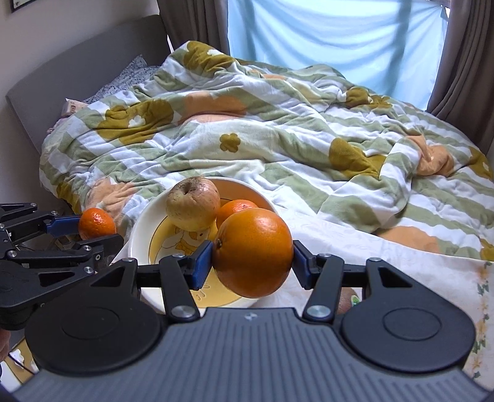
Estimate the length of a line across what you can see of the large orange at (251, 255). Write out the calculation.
Physical span ~ 5.1 cm
Endpoints: (238, 295), (267, 209)
Span in pixels = sqrt((267 - 238)**2 + (295 - 209)**2) = 91 px
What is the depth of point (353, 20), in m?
0.894
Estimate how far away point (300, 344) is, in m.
0.044
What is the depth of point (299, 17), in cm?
101.7
